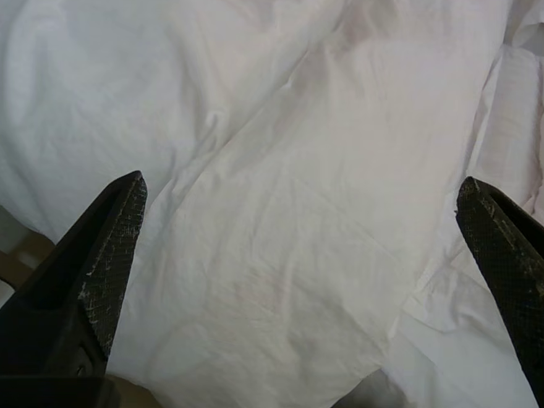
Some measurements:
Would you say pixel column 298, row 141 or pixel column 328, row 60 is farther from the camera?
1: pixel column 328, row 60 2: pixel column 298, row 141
1
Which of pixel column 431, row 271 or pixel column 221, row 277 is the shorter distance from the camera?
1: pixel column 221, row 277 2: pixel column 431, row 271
1
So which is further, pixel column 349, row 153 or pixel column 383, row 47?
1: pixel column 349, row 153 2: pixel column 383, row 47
2
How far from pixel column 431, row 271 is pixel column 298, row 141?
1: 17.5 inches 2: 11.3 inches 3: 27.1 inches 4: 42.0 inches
2
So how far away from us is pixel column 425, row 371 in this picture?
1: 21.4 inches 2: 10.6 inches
1
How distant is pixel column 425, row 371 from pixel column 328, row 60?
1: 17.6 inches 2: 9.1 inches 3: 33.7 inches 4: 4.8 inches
1
